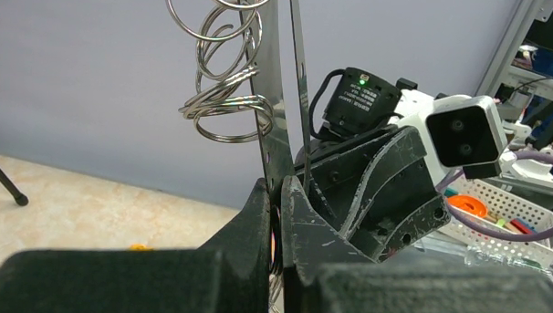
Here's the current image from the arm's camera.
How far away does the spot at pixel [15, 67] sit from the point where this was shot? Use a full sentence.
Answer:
In this image, the depth of the spot at pixel [15, 67] is roughly 79.7 cm.
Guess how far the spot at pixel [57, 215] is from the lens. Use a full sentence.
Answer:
Relative to the camera, the spot at pixel [57, 215] sits at a depth of 72.6 cm.
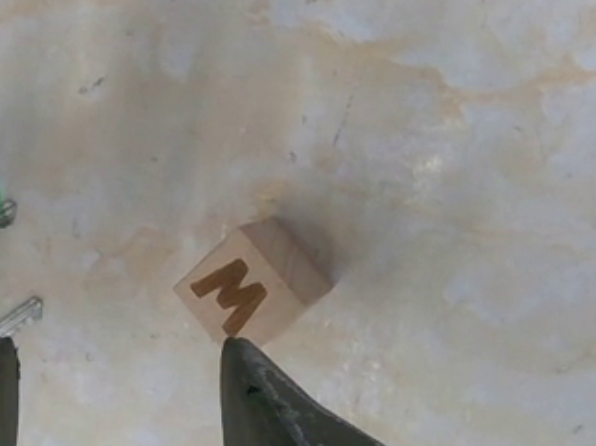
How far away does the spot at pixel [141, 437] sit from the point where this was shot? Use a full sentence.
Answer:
In this image, the depth of the spot at pixel [141, 437] is roughly 27.8 cm.
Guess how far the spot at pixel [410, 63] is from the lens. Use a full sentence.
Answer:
Relative to the camera, the spot at pixel [410, 63] sits at a depth of 24.1 cm.
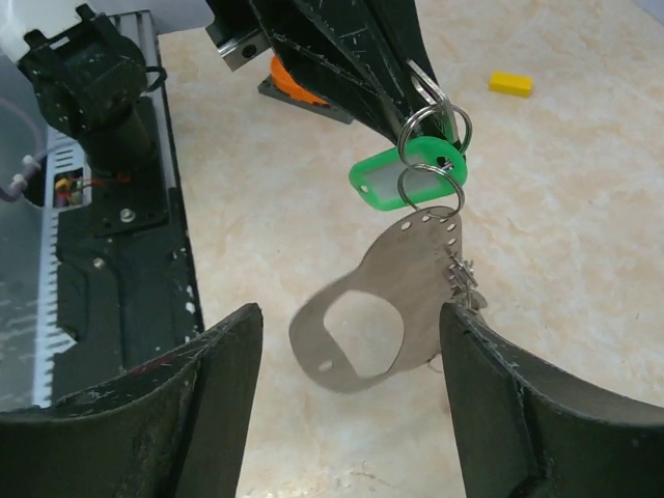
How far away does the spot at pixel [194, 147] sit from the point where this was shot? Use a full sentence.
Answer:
In this image, the depth of the spot at pixel [194, 147] is roughly 51.3 cm.
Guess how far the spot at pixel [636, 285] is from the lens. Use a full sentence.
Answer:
Relative to the camera, the spot at pixel [636, 285] sits at a depth of 39.0 cm.
